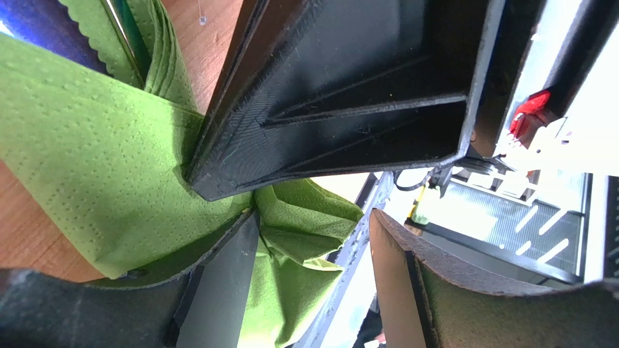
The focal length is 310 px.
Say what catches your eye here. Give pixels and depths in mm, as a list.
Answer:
- napkin (94, 160): 71 mm

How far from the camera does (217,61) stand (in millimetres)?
104

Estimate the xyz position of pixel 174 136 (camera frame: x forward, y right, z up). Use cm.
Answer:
(8.7, -3.9, 1.1)

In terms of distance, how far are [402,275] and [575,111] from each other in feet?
0.194

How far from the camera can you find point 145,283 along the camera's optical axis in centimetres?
6.2

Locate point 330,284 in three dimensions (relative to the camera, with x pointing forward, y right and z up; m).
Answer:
(0.147, 0.008, -0.050)

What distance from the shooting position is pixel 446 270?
77 millimetres

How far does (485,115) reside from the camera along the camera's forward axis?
0.075 m

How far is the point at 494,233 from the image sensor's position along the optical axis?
12.949 feet

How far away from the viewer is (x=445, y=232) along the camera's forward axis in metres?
4.157

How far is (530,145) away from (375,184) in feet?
1.071

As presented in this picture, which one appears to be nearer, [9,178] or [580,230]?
[9,178]

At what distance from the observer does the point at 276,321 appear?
0.144 m

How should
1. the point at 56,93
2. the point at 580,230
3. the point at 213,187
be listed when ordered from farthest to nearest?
1. the point at 580,230
2. the point at 213,187
3. the point at 56,93

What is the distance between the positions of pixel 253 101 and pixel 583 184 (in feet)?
16.459

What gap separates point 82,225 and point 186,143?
33mm

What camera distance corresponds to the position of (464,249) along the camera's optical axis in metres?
4.035

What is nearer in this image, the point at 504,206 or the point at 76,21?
the point at 76,21
